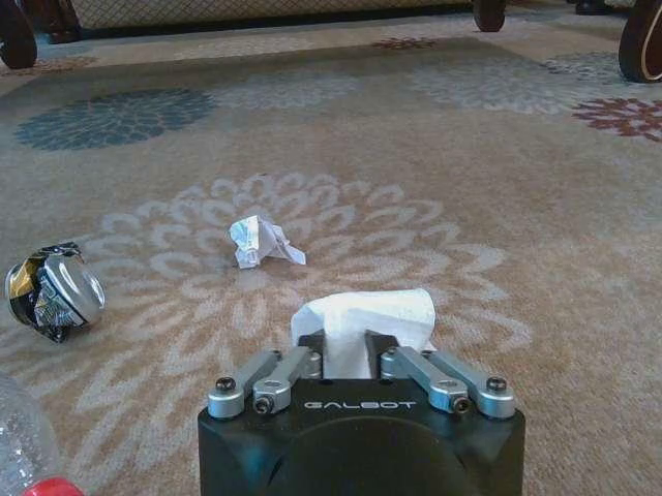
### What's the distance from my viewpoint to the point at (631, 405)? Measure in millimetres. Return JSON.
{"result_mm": 248}

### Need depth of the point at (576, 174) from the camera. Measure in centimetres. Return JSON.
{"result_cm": 49.9}

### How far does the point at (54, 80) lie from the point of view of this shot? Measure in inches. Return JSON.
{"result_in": 43.3}

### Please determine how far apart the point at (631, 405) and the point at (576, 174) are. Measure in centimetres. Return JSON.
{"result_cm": 33.9}

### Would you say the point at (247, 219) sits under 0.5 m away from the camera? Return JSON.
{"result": true}

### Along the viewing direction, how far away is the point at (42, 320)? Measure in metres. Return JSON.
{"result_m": 0.291}

